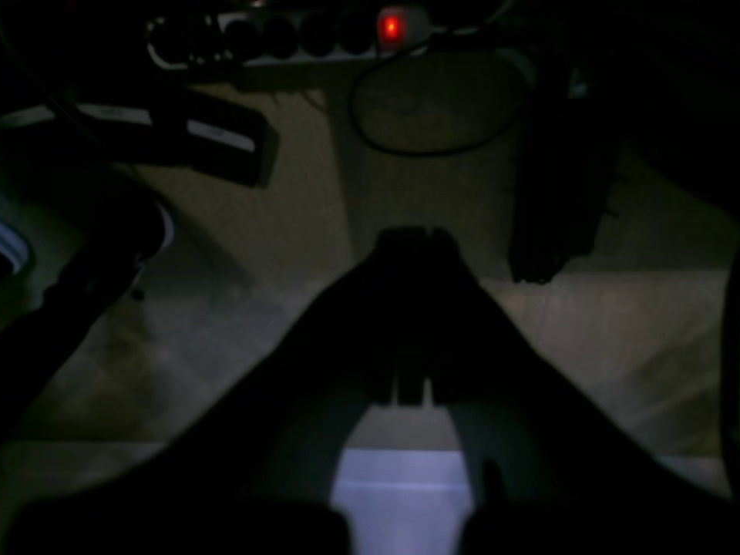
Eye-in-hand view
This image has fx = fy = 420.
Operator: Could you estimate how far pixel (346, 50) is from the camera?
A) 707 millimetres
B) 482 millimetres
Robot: B) 482 millimetres
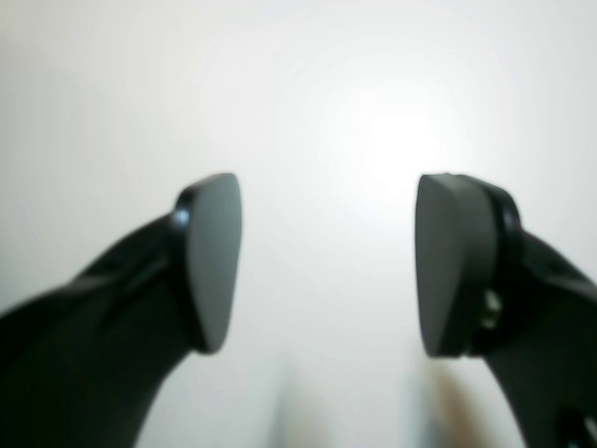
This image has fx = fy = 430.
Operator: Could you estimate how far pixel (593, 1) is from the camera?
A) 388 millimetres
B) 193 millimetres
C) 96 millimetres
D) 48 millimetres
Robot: B) 193 millimetres
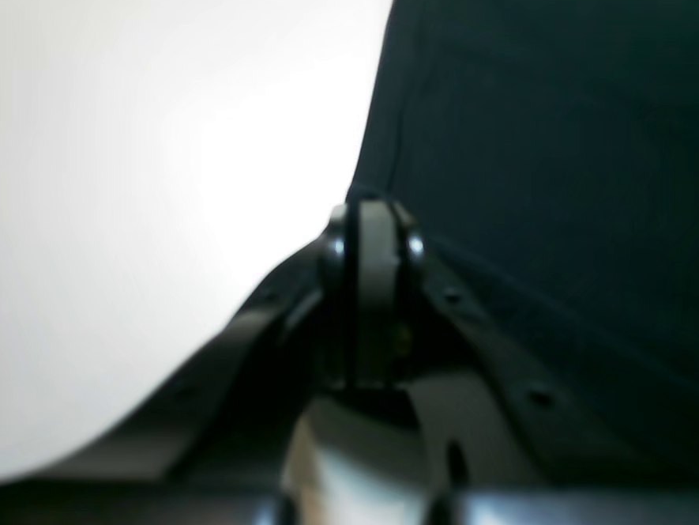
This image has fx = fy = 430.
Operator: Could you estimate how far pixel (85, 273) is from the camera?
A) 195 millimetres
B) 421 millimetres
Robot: A) 195 millimetres
